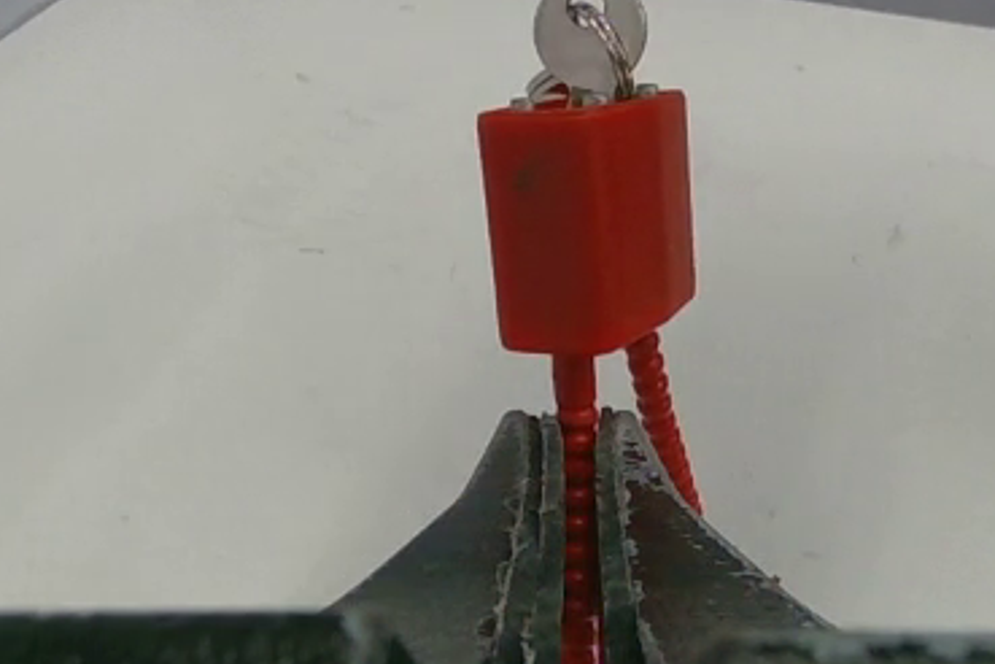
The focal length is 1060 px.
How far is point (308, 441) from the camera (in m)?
0.400
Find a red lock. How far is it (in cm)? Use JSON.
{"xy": [586, 179], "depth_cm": 12.6}
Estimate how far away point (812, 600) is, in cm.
34.3
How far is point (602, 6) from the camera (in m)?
0.135
